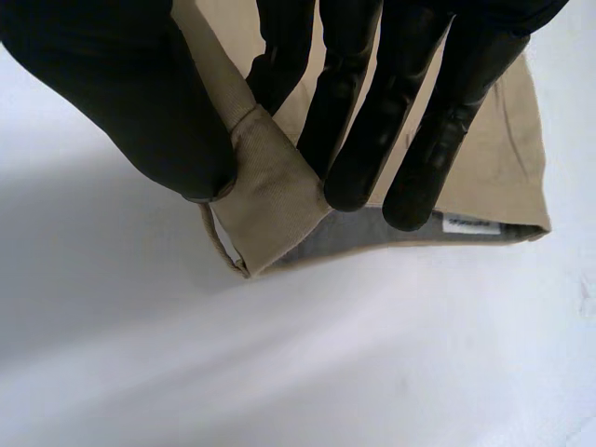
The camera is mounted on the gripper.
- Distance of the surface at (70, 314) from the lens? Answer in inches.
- 7.0 inches
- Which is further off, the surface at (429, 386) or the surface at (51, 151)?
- The surface at (429, 386)
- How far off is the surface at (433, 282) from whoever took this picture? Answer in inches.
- 11.2 inches
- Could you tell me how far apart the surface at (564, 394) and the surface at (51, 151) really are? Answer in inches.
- 17.7 inches
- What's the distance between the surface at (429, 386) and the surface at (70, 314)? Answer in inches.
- 9.5 inches
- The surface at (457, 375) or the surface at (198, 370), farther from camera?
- The surface at (457, 375)
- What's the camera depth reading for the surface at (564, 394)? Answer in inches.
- 13.3 inches
